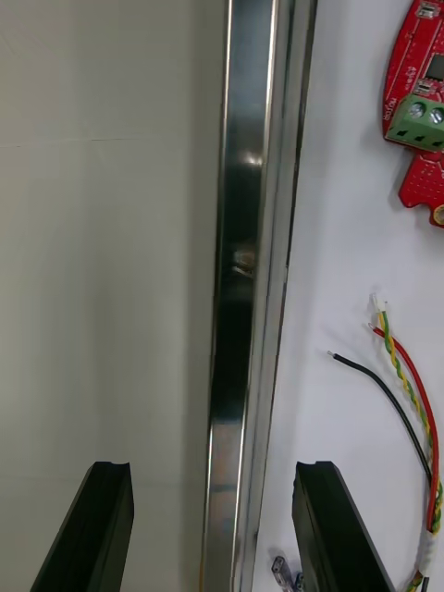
Of the two, the spot at (29, 542) and the spot at (212, 375), the one nearest the camera is the spot at (212, 375).
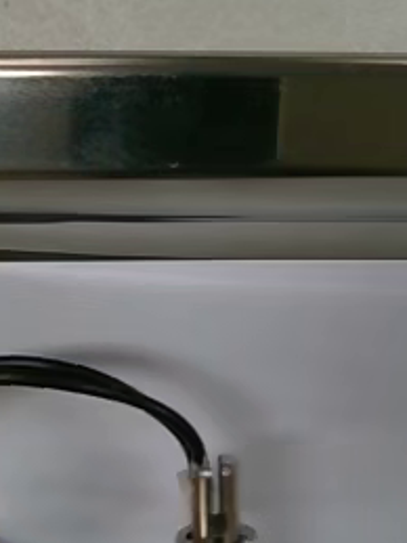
Of the two, the metal tray located at (248, 133) and the spot at (324, 223), the one nearest the camera is the metal tray located at (248, 133).
